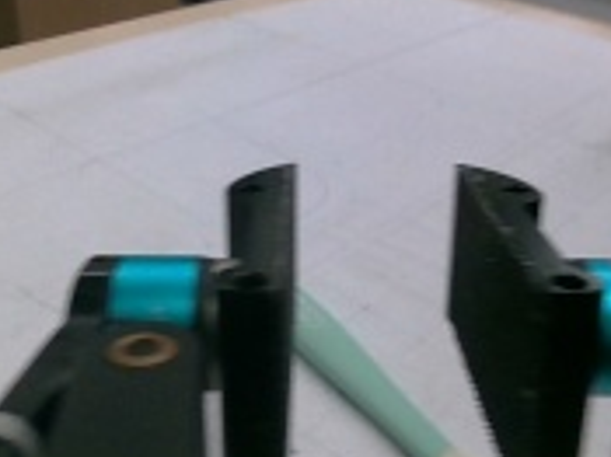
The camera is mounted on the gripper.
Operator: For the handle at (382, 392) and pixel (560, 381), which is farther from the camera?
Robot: the handle at (382, 392)
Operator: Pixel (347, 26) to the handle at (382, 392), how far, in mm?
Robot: 389 millimetres
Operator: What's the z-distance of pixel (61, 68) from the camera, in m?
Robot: 0.459 metres
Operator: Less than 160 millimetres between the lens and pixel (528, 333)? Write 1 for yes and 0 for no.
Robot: 1
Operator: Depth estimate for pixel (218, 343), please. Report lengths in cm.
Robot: 7.6 centimetres
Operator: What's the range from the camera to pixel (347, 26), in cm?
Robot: 56.8 centimetres
